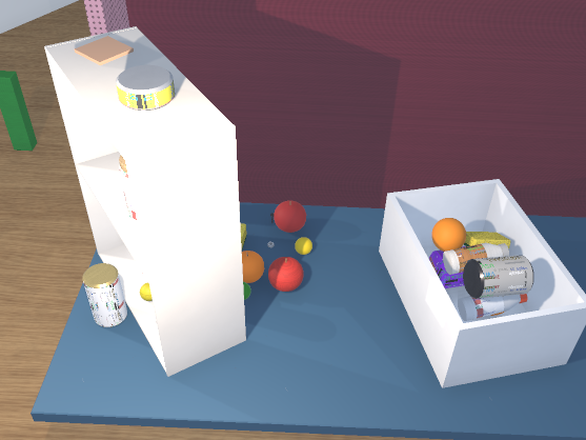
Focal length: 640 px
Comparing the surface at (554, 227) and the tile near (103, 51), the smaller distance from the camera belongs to the tile near (103, 51).
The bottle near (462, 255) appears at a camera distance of 4ft.
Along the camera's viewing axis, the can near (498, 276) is 4ft out.
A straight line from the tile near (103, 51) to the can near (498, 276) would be 3ft long.
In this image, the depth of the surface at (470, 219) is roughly 5ft.
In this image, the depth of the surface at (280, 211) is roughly 5ft.
